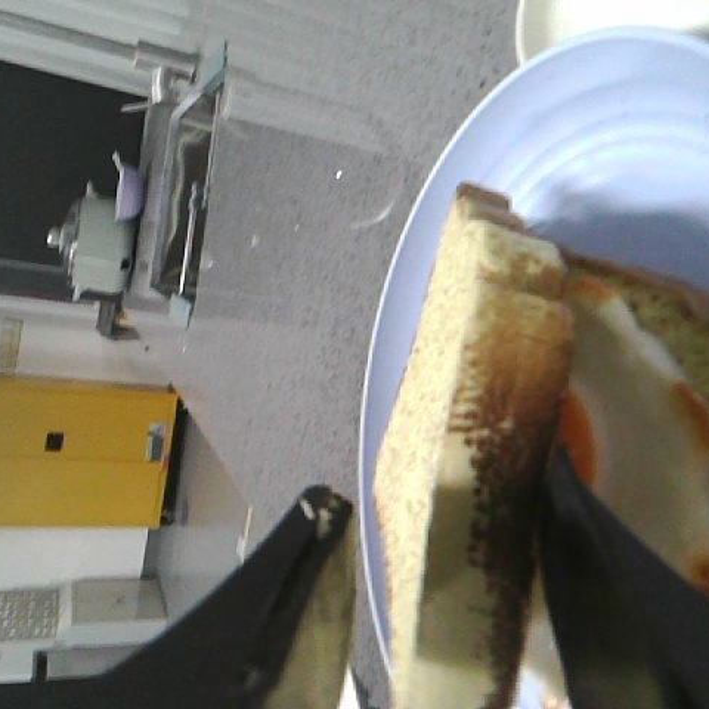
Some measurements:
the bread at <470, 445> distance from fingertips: 0.020 m
